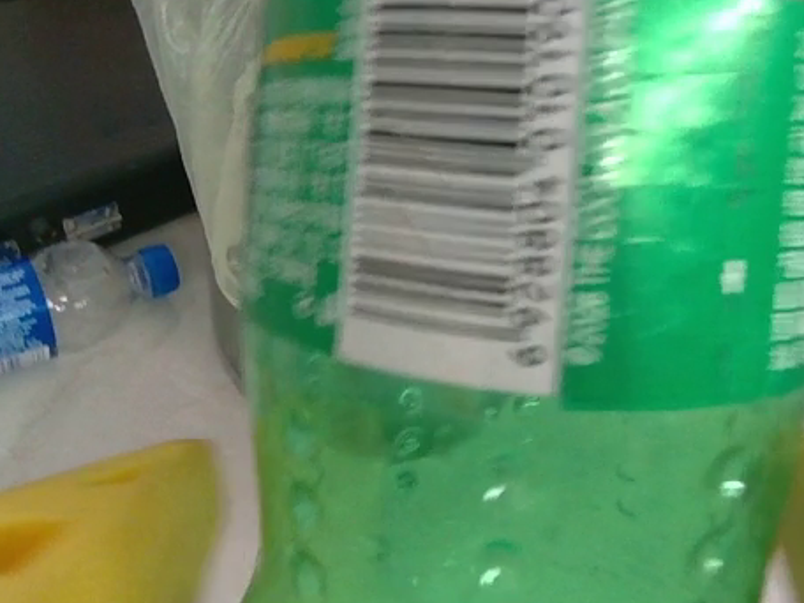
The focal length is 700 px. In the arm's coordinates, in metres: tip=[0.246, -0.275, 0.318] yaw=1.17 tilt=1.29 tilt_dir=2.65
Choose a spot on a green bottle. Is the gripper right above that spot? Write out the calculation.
Green bottle: pixel (533, 231)
Going straight down, the gripper lands at: (493, 477)
Offset right in the picture ~ -0.009 m, ignoring height (the point only appears right of the landing spot because of the viewpoint)
Offset up in the picture ~ 0.004 m
Picture right, in the arm's axes = (cos(yaw), sin(yaw)) = (cos(1.17), sin(1.17)) = (0.390, 0.921)
Picture up, in the arm's axes = (-sin(yaw), cos(yaw)) = (-0.921, 0.390)
Move = offset right * picture right + offset up * picture up = -0.009 * (0.390, 0.921) + 0.004 * (-0.921, 0.390) = (-0.007, -0.007) m
Goal = tip + move = (0.246, -0.275) + (-0.007, -0.007) = (0.239, -0.282) m
Length of the move = sqrt((-0.007)**2 + (-0.007)**2) = 0.010 m
Lined up (within 0.02 m)? 0.010 < 0.02, so yes
